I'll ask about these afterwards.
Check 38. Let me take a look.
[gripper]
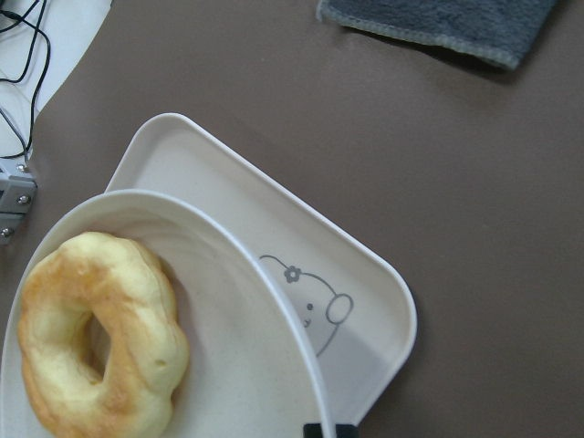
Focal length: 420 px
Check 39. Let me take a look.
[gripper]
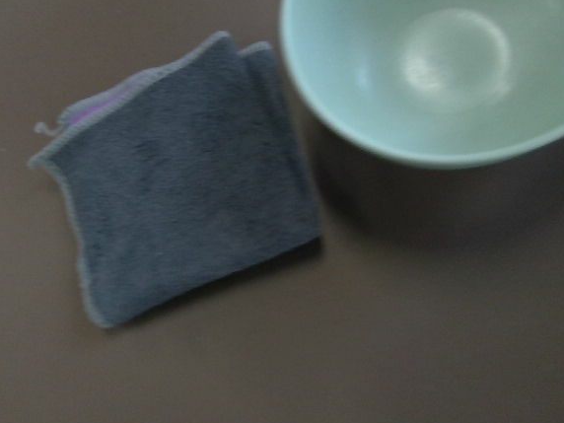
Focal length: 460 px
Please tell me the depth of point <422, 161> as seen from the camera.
Measured from the camera, point <422, 161> is 16.6 cm away.
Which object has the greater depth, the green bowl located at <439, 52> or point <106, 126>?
Of the green bowl located at <439, 52> and point <106, 126>, the more distant from the viewpoint is point <106, 126>.
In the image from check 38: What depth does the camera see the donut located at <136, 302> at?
The camera depth at the donut located at <136, 302> is 20.1 cm.
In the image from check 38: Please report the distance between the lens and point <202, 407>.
From where the picture was taken, point <202, 407> is about 21.1 cm away.
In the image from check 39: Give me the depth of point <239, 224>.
The estimated depth of point <239, 224> from the camera is 22.3 cm.
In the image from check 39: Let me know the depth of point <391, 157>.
The camera's distance to point <391, 157> comes out to 16.9 cm.
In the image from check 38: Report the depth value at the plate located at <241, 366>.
The plate located at <241, 366> sits 20.3 cm from the camera.
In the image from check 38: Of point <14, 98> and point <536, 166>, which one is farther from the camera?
As for point <536, 166> and point <14, 98>, the farther away is point <14, 98>.
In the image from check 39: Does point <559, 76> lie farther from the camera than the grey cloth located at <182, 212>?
No.
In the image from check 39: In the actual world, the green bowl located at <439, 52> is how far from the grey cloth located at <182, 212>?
The Euclidean distance from the green bowl located at <439, 52> to the grey cloth located at <182, 212> measures 14.8 cm.
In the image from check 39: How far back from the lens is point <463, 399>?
Point <463, 399> is at a depth of 18.4 cm.
